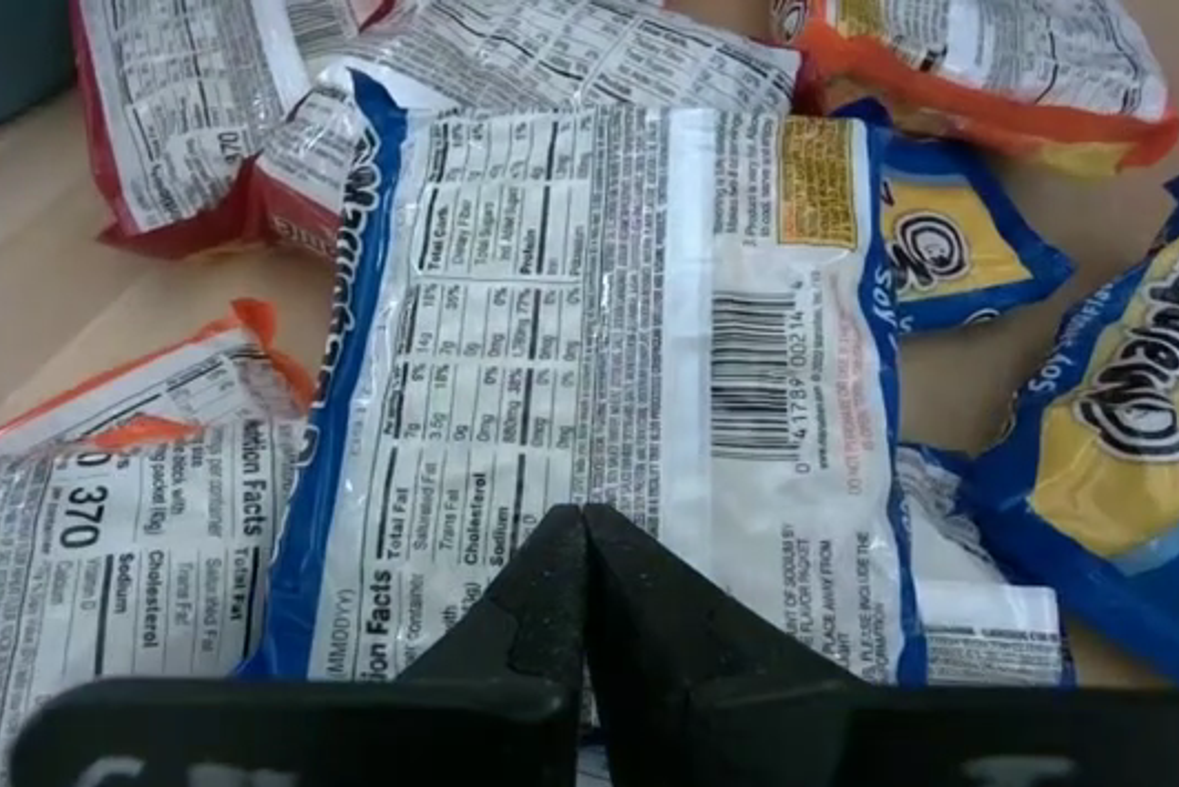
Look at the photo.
Horizontal move in the image needed to bring the blue-edged packet at 978,267 to the barcode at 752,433: left.
Left/right direction to push the barcode to the orange-edged packet at 1027,78: right.
The vertical direction in the picture that takes the orange-edged packet at 1027,78 to the blue-edged packet at 978,267 is down.
The way the blue-edged packet at 978,267 must go, vertically in the frame, to land at the barcode is down.
toward the blue-edged packet at 978,267, the camera-relative depth direction for the barcode: farther
With the barcode as reference, camera depth of the orange-edged packet at 1027,78: farther.
